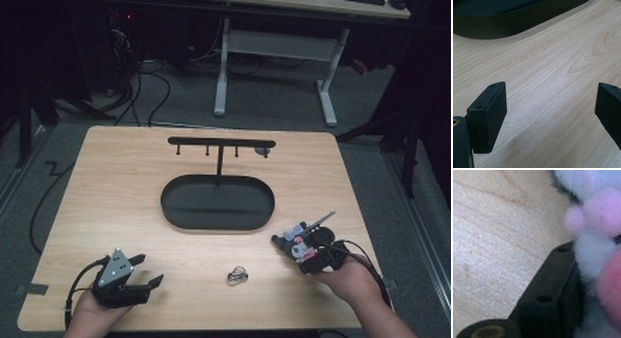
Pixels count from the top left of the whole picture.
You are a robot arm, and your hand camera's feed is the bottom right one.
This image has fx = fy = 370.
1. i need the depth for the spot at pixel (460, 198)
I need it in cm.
12.8
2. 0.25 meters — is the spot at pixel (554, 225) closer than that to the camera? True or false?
True.
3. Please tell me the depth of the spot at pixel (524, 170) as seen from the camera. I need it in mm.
122
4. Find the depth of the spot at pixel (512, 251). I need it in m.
0.125
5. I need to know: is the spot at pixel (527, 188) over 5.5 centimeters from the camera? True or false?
True.
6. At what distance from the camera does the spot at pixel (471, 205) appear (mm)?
127
